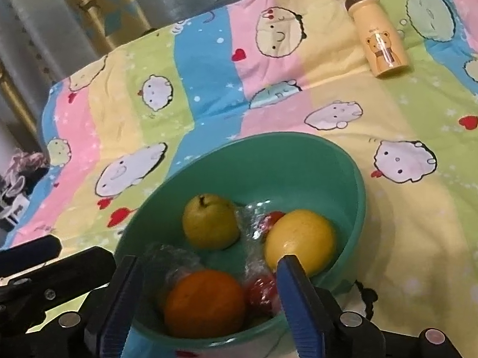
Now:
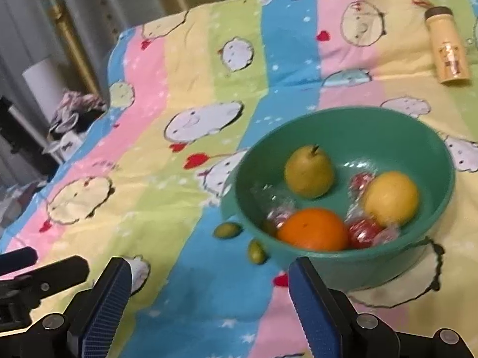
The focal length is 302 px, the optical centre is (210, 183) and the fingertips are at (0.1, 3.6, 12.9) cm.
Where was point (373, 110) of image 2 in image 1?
[274, 137]
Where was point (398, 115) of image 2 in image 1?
[303, 137]
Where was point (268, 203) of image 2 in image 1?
[168, 265]
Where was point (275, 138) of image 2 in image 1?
[171, 188]
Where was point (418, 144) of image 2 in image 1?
[330, 168]
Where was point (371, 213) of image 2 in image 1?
[272, 267]
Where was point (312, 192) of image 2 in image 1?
[215, 244]
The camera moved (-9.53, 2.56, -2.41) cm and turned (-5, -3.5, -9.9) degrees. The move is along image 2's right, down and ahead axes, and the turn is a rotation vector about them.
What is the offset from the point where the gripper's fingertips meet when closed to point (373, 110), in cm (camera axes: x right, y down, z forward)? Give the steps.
Same point in image 1: (274, 137)
Lens distortion: too large to triangulate
Depth ≈ 29.1 cm
Right of the camera ≈ 17.8 cm
Down from the camera ≈ -8.0 cm
From the fingertips = (right, down, depth) − fingertips = (17.8, -8.0, 29.1) − (0.1, 3.6, 12.9) = (17.7, -11.6, 16.2) cm
Between the fingers? no
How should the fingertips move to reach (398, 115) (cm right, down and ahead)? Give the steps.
Same point in image 1: (303, 137)
Lens distortion: too large to triangulate
Depth ≈ 26.7 cm
Right of the camera ≈ 19.7 cm
Down from the camera ≈ -7.2 cm
From the fingertips = (right, down, depth) − fingertips = (19.7, -7.2, 26.7) − (0.1, 3.6, 12.9) = (19.6, -10.8, 13.8) cm
Between the fingers? no
